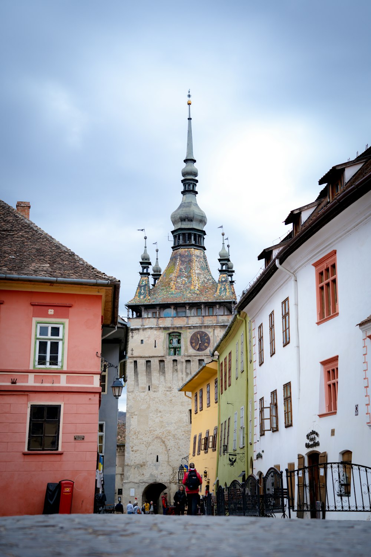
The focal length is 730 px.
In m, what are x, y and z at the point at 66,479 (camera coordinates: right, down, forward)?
(-3.06, 5.18, 18.73)

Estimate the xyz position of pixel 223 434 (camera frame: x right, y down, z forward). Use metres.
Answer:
(1.79, 7.43, 34.62)

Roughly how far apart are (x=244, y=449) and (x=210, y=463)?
13960mm

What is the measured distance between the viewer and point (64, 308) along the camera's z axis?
2027cm

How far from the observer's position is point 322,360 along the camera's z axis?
16812mm

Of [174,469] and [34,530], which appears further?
[174,469]

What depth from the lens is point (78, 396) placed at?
768 inches

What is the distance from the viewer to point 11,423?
18.9 m

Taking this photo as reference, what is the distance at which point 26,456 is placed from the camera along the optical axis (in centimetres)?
1872

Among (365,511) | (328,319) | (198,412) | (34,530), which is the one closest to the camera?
(34,530)

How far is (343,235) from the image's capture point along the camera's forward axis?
1578cm

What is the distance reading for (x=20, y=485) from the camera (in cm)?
1839

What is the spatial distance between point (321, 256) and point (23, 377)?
27.7 ft

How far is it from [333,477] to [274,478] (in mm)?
1350

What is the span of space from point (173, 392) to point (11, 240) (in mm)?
51179

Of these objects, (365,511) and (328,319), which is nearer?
(365,511)

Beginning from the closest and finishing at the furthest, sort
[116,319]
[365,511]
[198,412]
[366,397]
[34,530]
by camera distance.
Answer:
[34,530] → [365,511] → [366,397] → [116,319] → [198,412]

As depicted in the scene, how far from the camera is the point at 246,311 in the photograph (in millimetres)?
26656

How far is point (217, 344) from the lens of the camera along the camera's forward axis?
116ft

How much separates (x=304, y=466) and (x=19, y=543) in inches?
625

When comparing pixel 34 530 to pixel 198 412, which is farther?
pixel 198 412

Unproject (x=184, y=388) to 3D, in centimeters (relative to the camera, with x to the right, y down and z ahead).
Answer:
(-6, 745, 4941)

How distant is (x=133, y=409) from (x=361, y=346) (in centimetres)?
5788
